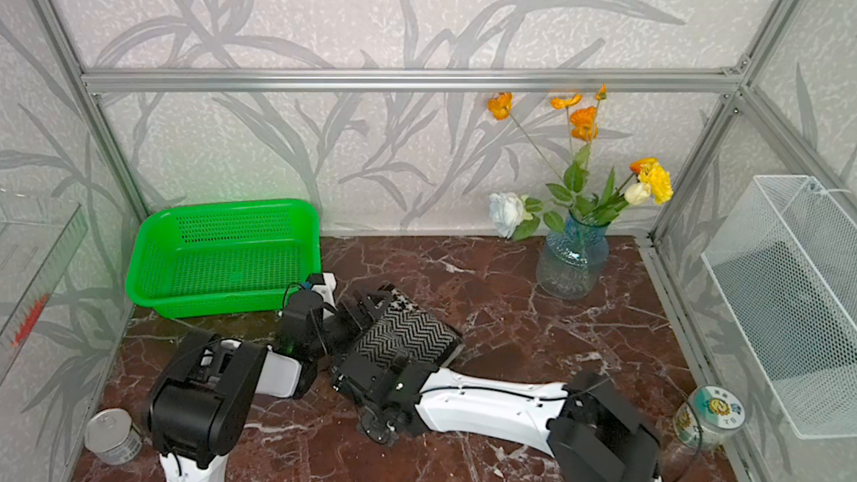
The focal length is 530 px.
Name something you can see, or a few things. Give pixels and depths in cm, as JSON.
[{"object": "white wire mesh basket", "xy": [772, 257], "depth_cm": 94.3}, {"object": "small tin can", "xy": [103, 436], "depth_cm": 86.7}, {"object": "artificial flowers bouquet", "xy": [590, 194], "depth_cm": 97.9}, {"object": "blue glass vase", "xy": [571, 260], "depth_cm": 103.2}]
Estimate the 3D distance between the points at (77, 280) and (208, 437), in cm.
61.8
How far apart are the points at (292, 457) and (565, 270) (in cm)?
62.2
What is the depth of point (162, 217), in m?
1.153
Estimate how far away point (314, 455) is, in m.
0.904
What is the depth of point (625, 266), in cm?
117.9
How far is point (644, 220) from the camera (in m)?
1.255
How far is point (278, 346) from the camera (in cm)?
83.9
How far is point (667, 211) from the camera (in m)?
1.208
